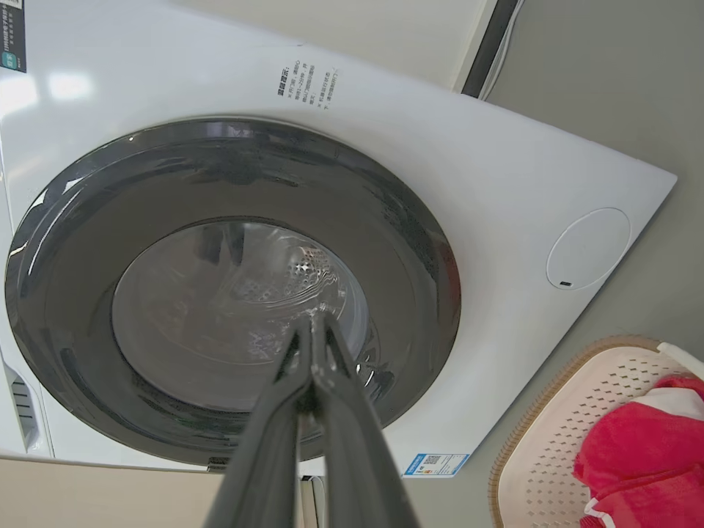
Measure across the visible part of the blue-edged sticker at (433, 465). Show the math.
True size ≈ 8.8 cm
Opposite edges: (409, 465), (462, 465)
Apparent size = 462 − 409 = 53 px
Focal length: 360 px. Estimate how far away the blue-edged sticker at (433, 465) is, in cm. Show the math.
Depth = focal length × true size / apparent size = 360 × 8.8 / 53 = 59.8 cm
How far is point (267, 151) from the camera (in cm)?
27.1
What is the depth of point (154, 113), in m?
0.276
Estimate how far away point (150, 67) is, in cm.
26.1
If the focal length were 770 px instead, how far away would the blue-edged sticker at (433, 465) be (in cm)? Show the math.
Depth = focal length × true size / apparent size = 770 × 8.8 / 53 = 127.8 cm
